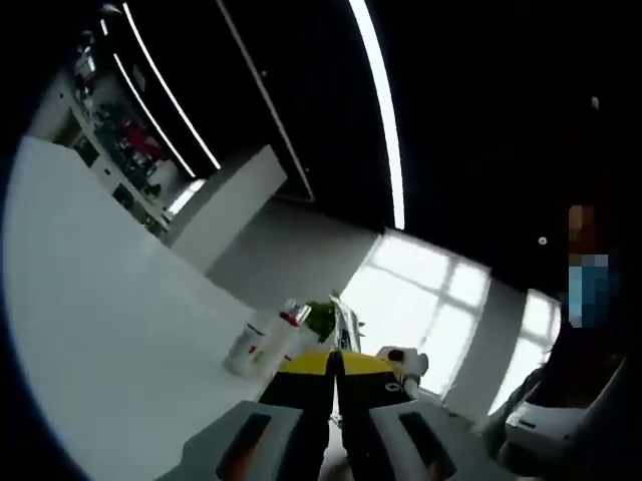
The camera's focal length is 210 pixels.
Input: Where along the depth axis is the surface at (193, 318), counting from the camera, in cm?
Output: 35.0 centimetres.
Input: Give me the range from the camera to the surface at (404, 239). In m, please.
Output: 2.988 metres.
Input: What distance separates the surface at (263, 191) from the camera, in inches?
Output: 121.4 inches.
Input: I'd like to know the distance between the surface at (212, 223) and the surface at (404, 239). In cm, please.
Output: 273.1 centimetres.
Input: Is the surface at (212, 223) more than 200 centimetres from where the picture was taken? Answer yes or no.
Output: Yes.
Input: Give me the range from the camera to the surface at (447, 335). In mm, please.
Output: 2106 millimetres.
